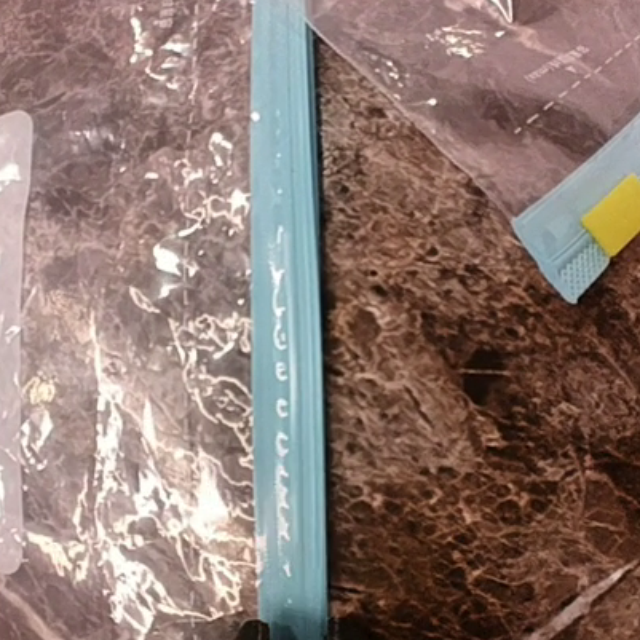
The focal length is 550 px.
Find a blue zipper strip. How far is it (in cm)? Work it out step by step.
Pixel: (284, 128)
Edges: (254, 364), (321, 363)
Size in the image = √((321 − 254)² + (364 − 363)²) = 67 px
Physical size ≈ 1.2 cm
Depth = focal length × physical size ÷ size in the image = 550 × 1.2 ÷ 67 = 9.9 cm
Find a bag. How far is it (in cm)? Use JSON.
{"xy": [29, 530], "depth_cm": 10.9}
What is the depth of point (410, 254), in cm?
9.7
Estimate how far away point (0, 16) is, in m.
0.119
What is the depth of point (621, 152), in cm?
8.1
